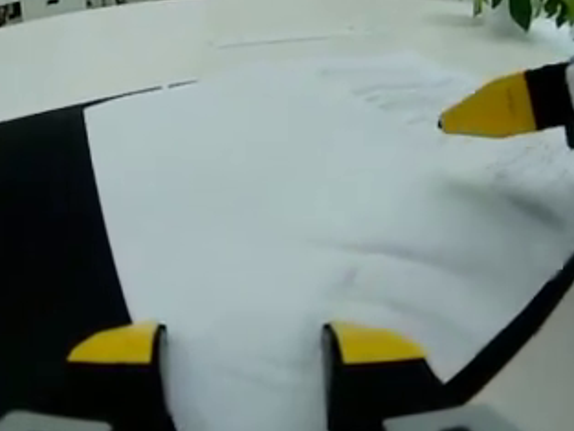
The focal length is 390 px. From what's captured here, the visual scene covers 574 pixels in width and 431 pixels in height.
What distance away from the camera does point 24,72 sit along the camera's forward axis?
1.182ft

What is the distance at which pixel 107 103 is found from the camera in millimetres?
280

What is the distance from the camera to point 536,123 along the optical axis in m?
0.134

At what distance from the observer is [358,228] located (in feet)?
0.557

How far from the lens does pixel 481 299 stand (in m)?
0.136

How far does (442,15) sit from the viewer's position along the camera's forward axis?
0.834m

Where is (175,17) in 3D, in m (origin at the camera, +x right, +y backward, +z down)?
(-0.202, -0.618, -0.360)

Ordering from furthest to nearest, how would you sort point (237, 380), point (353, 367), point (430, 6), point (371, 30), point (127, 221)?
point (430, 6)
point (371, 30)
point (127, 221)
point (237, 380)
point (353, 367)

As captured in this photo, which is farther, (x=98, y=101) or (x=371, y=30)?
(x=371, y=30)

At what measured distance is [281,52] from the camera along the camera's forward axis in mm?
421

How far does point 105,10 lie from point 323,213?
871 millimetres

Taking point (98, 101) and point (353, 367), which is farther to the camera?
point (98, 101)

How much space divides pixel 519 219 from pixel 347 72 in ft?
0.717

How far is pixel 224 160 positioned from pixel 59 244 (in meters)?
0.102

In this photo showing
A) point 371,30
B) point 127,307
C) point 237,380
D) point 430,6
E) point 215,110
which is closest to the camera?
point 237,380

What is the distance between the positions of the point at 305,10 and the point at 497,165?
647 mm

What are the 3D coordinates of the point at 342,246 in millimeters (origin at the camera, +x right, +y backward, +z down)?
(23, -162, 13)

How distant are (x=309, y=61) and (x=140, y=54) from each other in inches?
8.27

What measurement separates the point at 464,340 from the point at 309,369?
5.6 centimetres

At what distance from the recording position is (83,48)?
445 millimetres

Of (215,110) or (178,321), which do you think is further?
(215,110)

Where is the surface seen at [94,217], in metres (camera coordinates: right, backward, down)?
(-0.093, -0.172, 0.003)

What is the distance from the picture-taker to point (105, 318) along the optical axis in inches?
5.07
